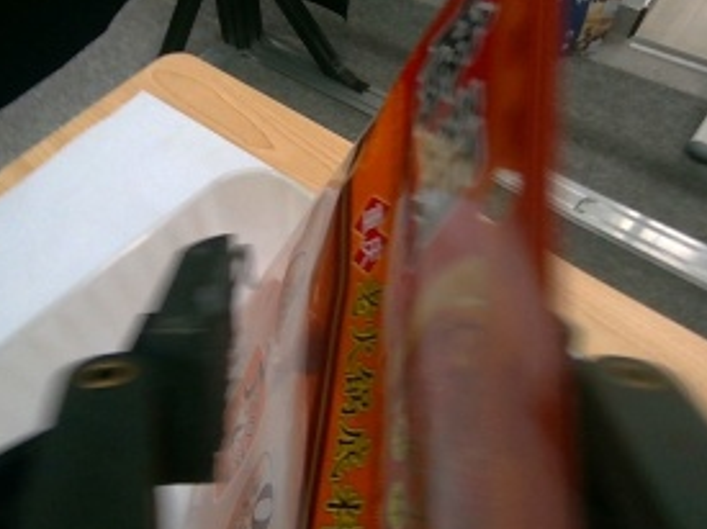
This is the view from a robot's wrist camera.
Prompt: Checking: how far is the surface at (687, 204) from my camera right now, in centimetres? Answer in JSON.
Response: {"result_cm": 119.5}

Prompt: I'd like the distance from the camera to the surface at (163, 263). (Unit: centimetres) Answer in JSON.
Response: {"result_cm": 24.6}

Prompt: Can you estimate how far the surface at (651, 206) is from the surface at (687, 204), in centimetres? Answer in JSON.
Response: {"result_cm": 7.1}

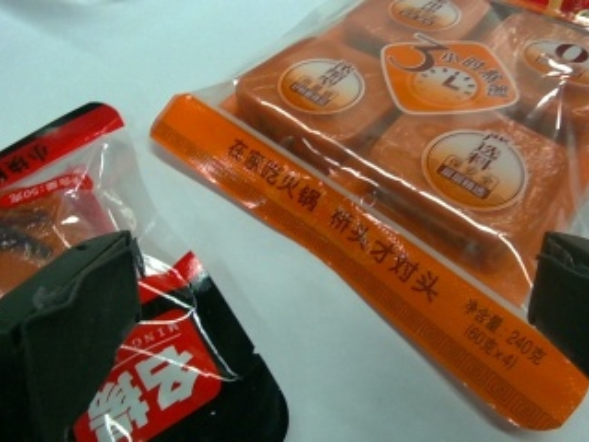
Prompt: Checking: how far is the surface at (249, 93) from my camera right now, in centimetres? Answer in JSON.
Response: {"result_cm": 17.0}

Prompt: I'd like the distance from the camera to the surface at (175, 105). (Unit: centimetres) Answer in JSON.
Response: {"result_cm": 18.0}

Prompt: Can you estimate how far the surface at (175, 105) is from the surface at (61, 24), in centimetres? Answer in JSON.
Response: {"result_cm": 13.3}

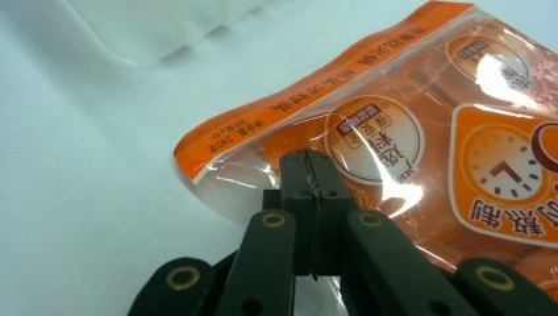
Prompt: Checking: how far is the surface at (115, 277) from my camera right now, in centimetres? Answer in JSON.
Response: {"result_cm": 10.6}

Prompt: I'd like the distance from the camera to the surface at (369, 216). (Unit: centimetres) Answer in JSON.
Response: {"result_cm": 7.2}

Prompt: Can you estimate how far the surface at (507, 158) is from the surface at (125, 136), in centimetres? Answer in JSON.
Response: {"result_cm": 15.5}

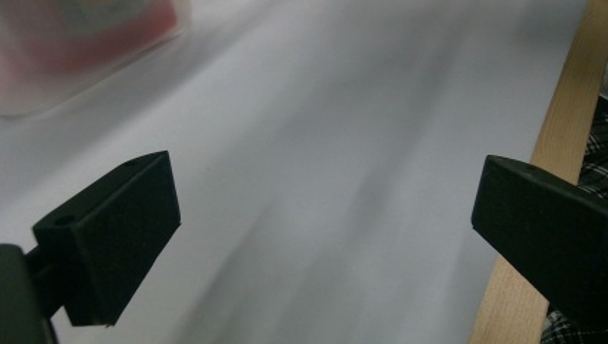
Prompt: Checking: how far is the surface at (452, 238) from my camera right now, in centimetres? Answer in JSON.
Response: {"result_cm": 13.7}

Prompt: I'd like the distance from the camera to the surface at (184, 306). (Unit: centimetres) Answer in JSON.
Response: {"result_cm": 11.9}

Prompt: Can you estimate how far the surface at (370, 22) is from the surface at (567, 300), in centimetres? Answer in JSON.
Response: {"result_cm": 20.9}

